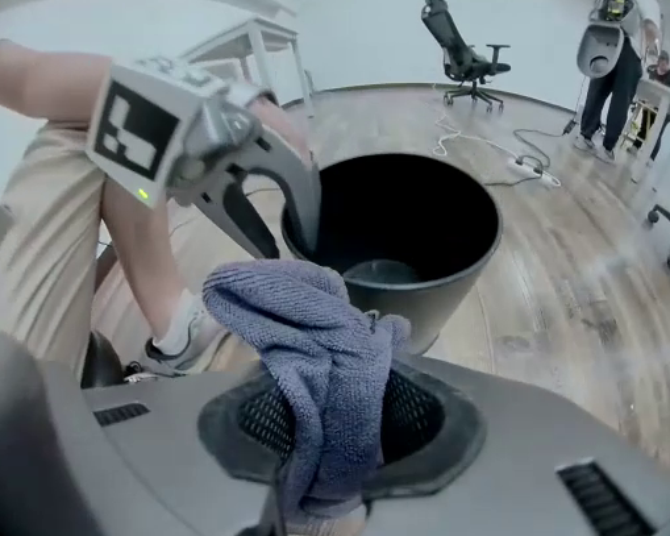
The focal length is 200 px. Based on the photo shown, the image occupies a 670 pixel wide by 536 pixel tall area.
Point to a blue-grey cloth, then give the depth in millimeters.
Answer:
(317,353), 77 millimeters

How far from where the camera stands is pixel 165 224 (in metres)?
0.27

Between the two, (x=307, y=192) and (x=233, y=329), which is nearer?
(x=233, y=329)

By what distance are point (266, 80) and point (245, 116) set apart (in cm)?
126.9

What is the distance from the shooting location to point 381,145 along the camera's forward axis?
0.89 meters

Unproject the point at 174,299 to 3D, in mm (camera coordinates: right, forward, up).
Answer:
(-272, 287, -58)

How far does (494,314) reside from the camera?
1.079ft

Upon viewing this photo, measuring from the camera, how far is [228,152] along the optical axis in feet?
0.38

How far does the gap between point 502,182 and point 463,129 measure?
0.69m

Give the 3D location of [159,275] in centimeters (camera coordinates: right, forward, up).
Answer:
(-28.6, 26.8, -1.8)

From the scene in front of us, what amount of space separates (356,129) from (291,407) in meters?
1.41

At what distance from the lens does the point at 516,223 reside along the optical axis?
45.3 centimetres

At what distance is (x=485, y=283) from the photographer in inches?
14.62

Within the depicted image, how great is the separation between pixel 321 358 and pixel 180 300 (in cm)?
34.1

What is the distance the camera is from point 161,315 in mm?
274

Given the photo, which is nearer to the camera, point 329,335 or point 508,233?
point 329,335

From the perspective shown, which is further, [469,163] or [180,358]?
[469,163]

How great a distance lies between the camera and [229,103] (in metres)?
0.10
